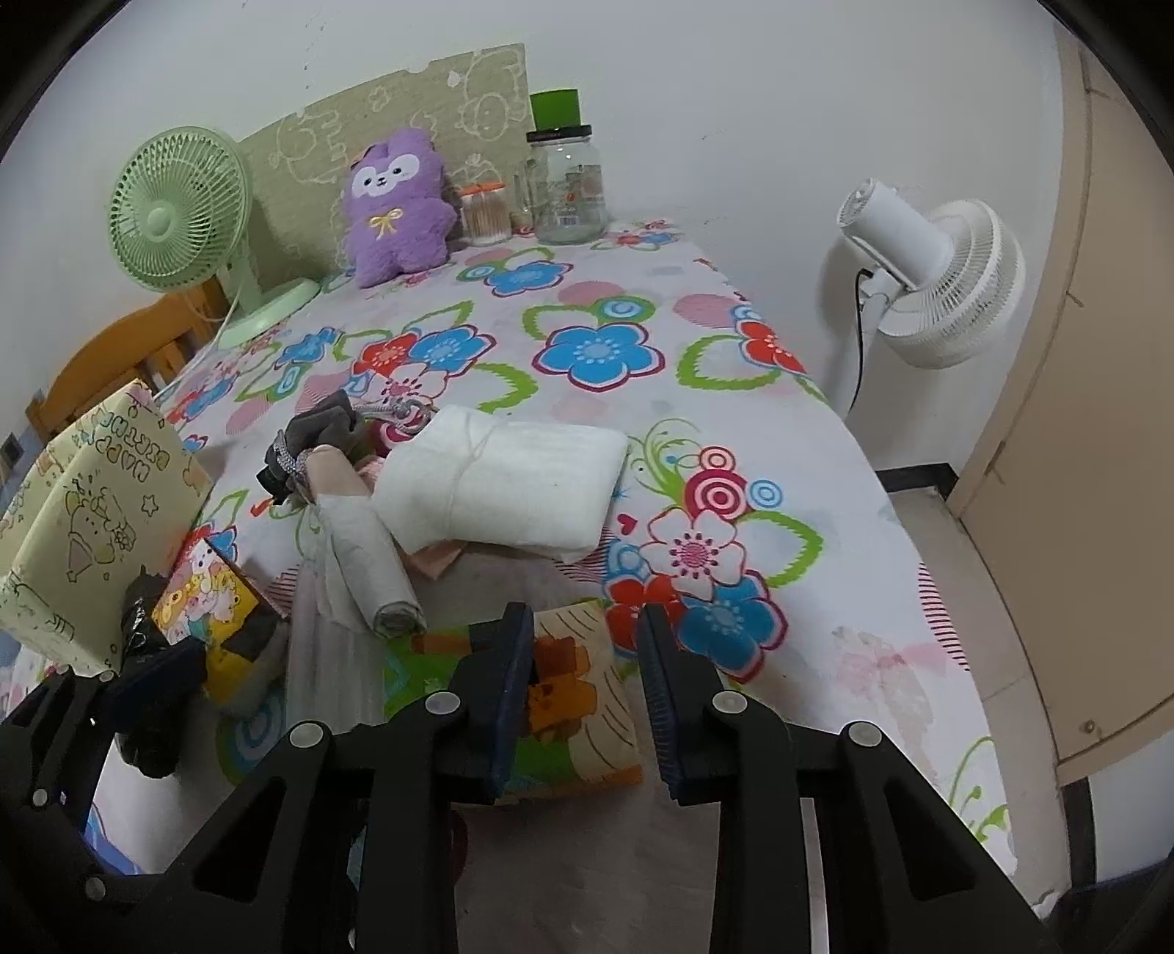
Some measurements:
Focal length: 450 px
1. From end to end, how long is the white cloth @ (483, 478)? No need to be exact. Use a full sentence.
Measured end to end, the white cloth @ (483, 478) is approximately 9 cm.
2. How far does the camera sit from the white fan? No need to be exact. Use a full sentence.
Measured from the camera, the white fan is 39 cm away.
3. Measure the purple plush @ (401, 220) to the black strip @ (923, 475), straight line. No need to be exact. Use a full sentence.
The direct distance between the purple plush @ (401, 220) and the black strip @ (923, 475) works out to 133 cm.
